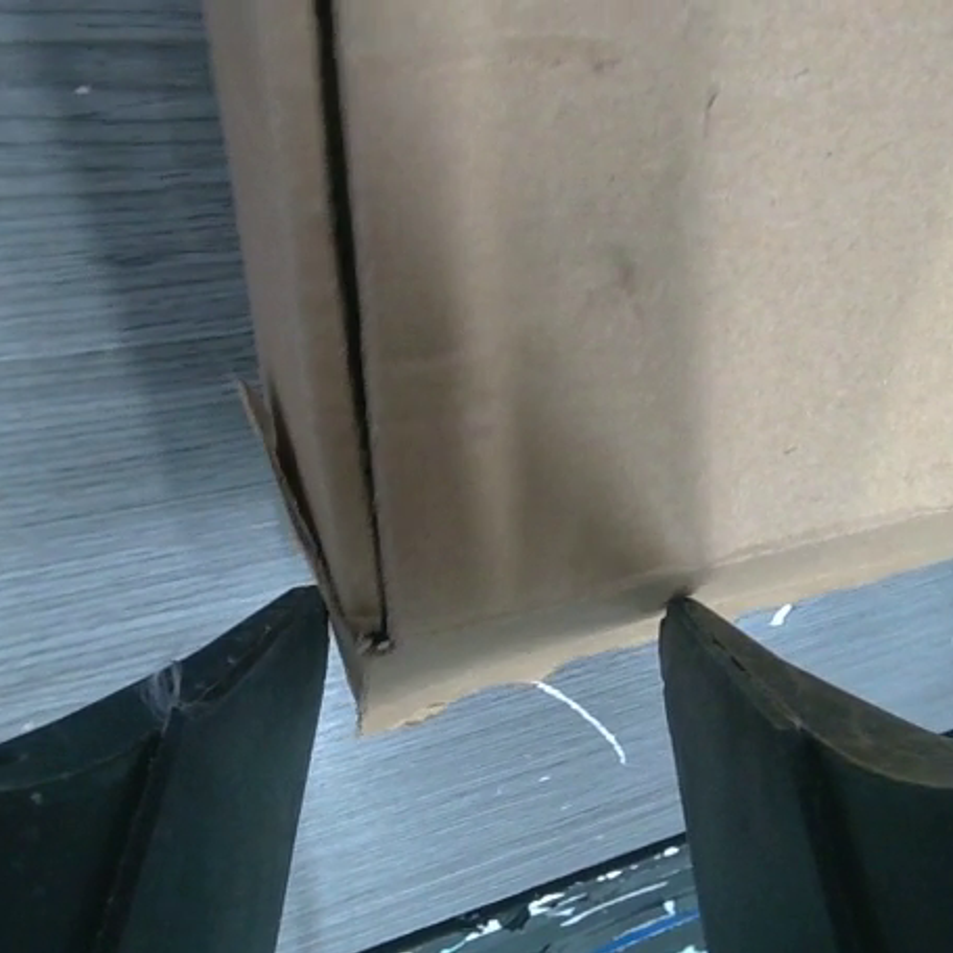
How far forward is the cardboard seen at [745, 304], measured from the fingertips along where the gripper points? 22 millimeters
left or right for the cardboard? right
